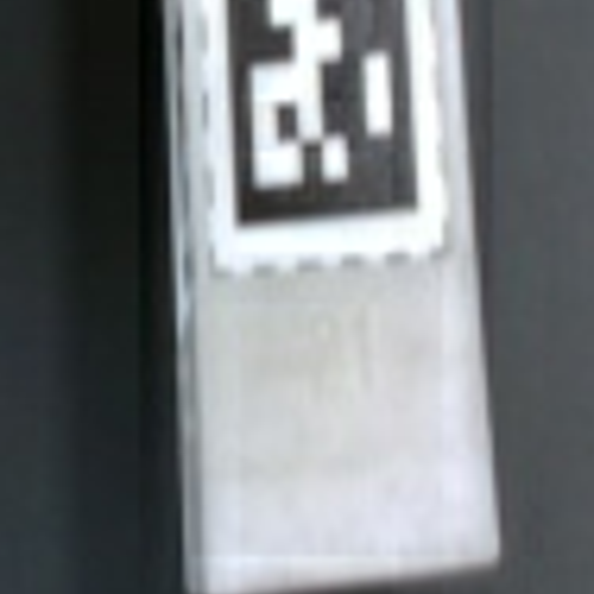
Say the depth of the spot at pixel (552, 369). Measure in cm.

14.4 cm.

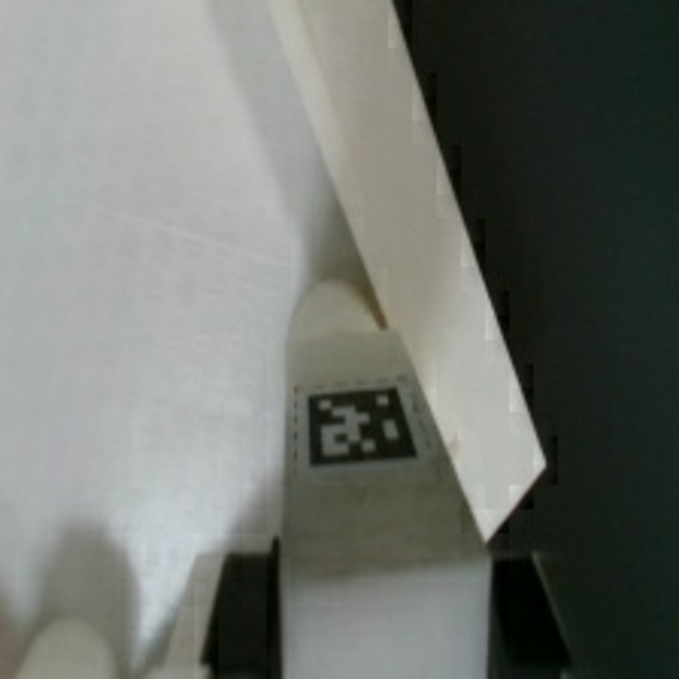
Say the depth of the spot at pixel (286, 216). Measure in cm.

15.6 cm.

